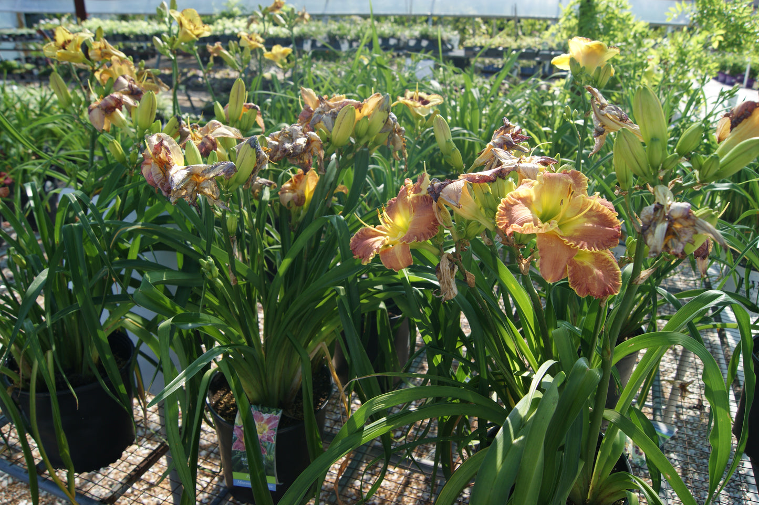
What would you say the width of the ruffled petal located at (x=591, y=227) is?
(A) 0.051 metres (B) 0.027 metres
(A) 0.051 metres

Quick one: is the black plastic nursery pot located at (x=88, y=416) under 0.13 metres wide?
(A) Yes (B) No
(B) No

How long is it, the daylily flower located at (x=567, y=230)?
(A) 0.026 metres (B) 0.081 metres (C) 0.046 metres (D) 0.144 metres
(D) 0.144 metres

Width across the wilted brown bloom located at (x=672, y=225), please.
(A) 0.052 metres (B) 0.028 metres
(A) 0.052 metres

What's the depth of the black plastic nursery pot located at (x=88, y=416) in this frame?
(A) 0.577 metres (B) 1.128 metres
(B) 1.128 metres

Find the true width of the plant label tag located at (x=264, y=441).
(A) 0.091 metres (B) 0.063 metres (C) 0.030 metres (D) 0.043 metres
(B) 0.063 metres

